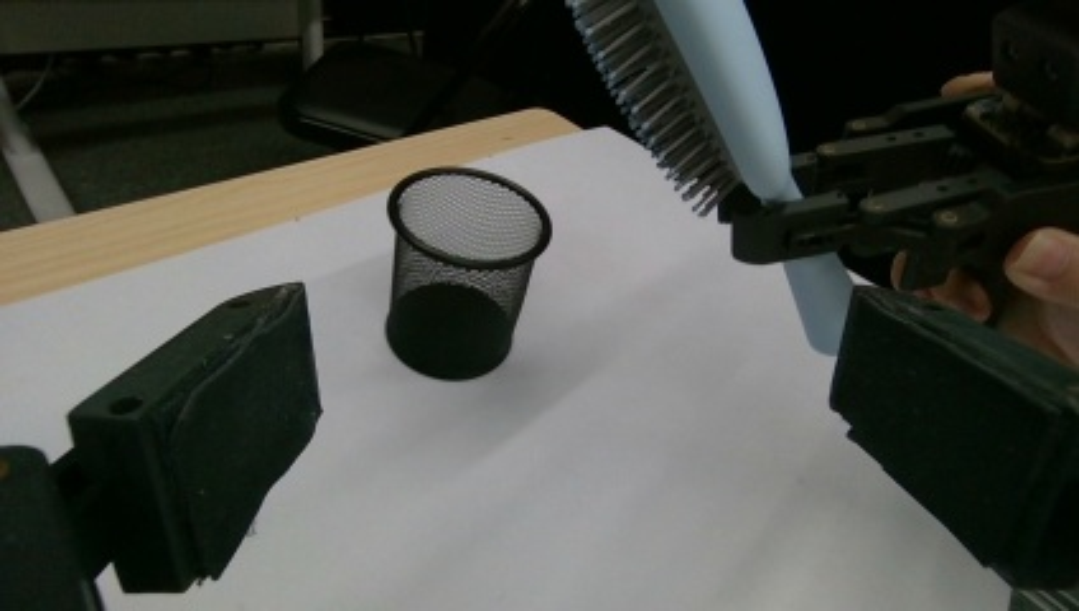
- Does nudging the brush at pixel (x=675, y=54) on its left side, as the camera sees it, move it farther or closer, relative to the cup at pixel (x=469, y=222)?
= farther
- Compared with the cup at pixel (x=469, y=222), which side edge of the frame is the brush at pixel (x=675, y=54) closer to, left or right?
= right
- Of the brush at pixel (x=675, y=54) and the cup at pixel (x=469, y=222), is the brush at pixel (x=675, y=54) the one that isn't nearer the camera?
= no
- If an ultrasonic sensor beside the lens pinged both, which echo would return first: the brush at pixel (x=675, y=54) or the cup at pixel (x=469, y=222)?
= the brush
